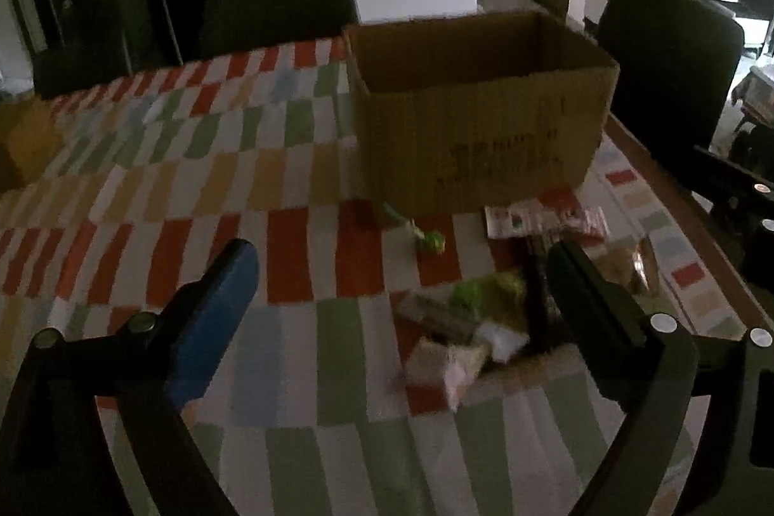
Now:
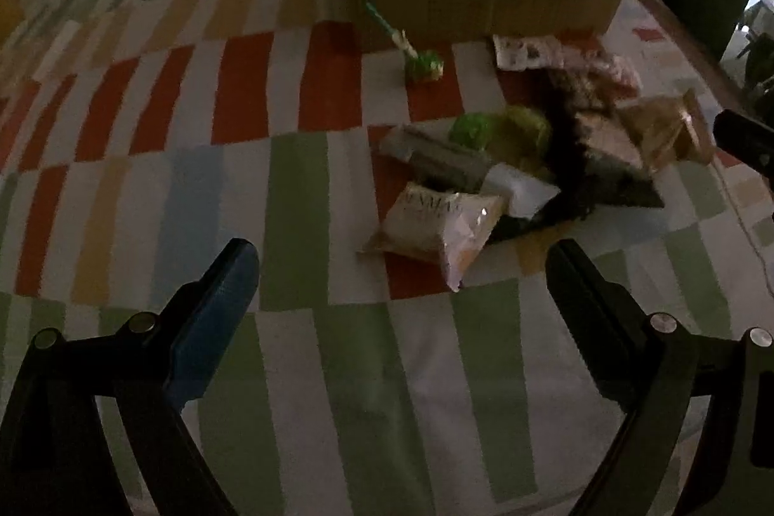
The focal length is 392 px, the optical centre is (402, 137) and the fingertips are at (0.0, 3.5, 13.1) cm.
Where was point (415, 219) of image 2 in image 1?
[426, 364]
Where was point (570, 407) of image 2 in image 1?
[543, 481]
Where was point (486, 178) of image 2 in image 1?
[475, 333]
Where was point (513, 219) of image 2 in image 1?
[494, 362]
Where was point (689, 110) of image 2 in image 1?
[644, 255]
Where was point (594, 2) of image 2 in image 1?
[568, 168]
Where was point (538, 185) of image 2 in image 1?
[513, 336]
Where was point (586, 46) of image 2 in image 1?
[562, 205]
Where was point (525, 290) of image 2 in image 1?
[507, 406]
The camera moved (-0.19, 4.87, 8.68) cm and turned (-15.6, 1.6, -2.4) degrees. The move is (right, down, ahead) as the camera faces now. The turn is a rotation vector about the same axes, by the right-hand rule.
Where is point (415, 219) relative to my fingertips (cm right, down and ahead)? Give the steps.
Same point in image 1: (426, 364)
Lens distortion: too large to triangulate
Estimated depth: about 17.7 cm
Right of the camera = (x - centre x) * depth / focal length = (415 - 402) * 17.7 / 392 = 0.6 cm
Down from the camera = (y - centre y) * depth / focal length = (219 - 137) * 17.7 / 392 = 3.7 cm
Offset = (right, down, depth) - fingertips = (0.6, 3.7, 17.7) - (0.0, 3.5, 13.1) = (0.6, 0.2, 4.6) cm
Between the fingers? no
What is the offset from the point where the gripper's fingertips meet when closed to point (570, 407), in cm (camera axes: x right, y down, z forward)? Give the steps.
Same point in image 1: (543, 481)
Lens distortion: too large to triangulate
Estimated depth: about 14.3 cm
Right of the camera: about 8.1 cm
Down from the camera: about 13.1 cm
Offset = (right, down, depth) - fingertips = (8.1, 13.1, 14.3) - (0.0, 3.5, 13.1) = (8.1, 9.6, 1.2) cm
Between the fingers? no
